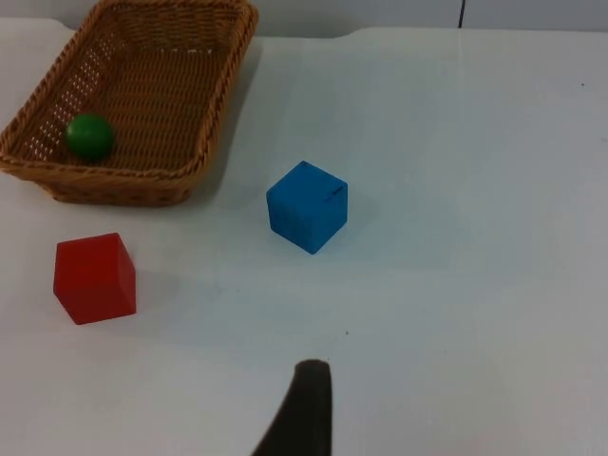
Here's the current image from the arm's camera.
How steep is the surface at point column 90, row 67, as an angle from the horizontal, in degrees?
77

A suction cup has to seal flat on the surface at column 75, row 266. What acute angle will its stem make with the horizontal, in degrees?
88

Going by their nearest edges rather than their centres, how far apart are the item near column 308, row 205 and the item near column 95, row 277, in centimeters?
11.7

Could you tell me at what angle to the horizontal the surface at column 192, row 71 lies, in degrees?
1

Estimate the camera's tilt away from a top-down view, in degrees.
42

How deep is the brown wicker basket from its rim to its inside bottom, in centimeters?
5.4

